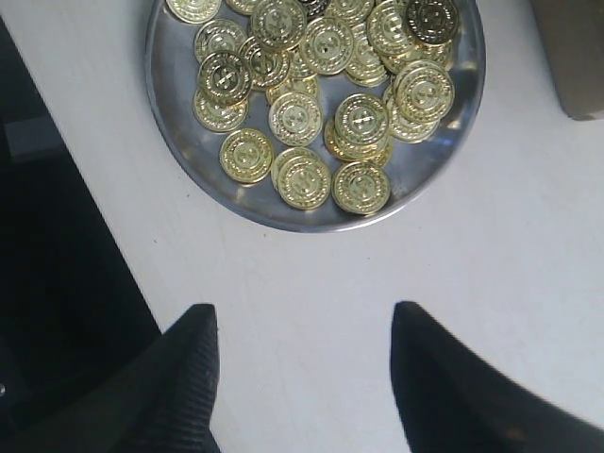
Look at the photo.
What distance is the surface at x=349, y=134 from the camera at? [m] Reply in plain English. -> Looking through the camera, the surface at x=349, y=134 is about 0.287 metres away.
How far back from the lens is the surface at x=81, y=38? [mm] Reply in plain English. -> The depth of the surface at x=81, y=38 is 290 millimetres.
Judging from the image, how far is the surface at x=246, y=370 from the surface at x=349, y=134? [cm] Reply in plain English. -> The actual distance between the surface at x=246, y=370 and the surface at x=349, y=134 is close to 16.6 centimetres.
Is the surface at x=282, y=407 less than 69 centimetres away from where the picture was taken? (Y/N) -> Y
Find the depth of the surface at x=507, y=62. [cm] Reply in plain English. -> The range from the camera to the surface at x=507, y=62 is 29.3 centimetres.
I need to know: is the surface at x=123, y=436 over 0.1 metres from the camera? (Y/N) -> N
